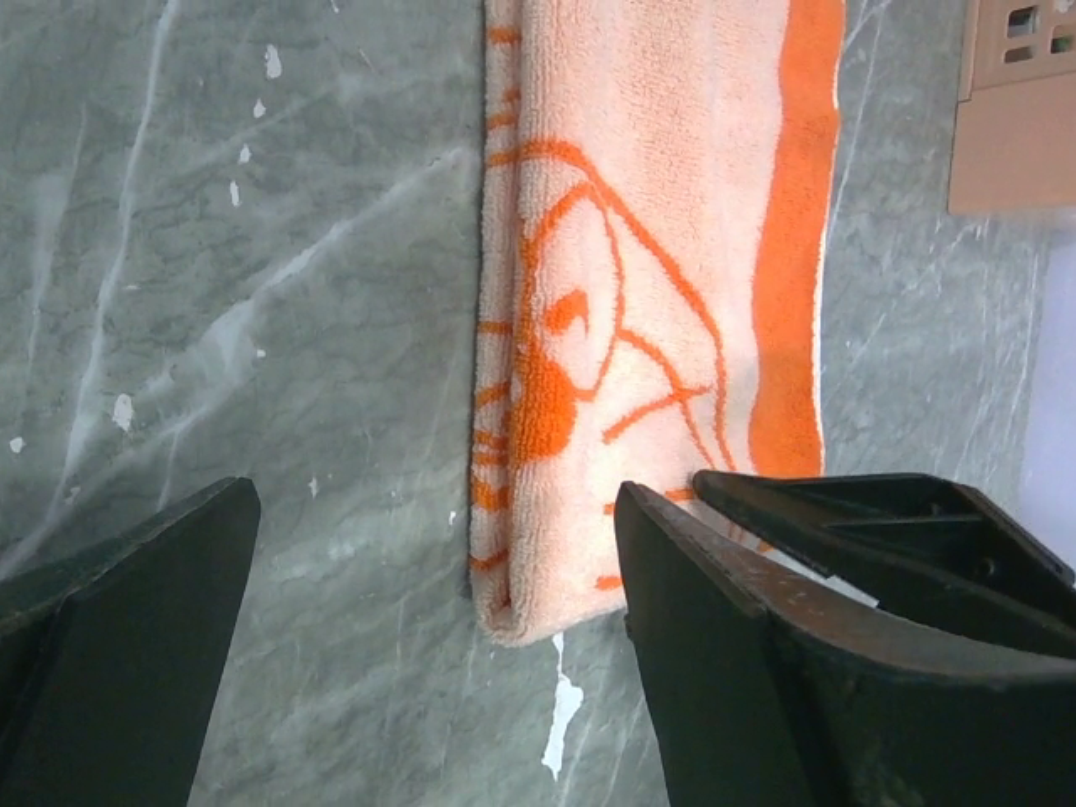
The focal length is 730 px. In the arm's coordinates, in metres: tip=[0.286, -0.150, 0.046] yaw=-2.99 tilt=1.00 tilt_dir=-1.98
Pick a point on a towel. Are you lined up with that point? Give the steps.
Towel: pixel (664, 121)
Going straight down, the gripper lands at: (330, 464)
Error right in the picture ~ 0.098 m
Error up in the picture ~ 0.096 m
Picture right, in the arm's axes = (cos(yaw), sin(yaw)) = (cos(-2.99), sin(-2.99)) = (-0.989, -0.151)
Picture up, in the arm's axes = (-sin(yaw), cos(yaw)) = (0.151, -0.989)
Move = error right * picture right + error up * picture up = 0.098 * (-0.989, -0.151) + 0.096 * (0.151, -0.989) = (-0.082, -0.110) m
Goal = tip + move = (0.286, -0.150) + (-0.082, -0.110) = (0.204, -0.260) m
Length of the move = sqrt((-0.082)**2 + (-0.110)**2) = 0.137 m
Lined up (within 0.02 m)? 0.137 >= 0.02, so no
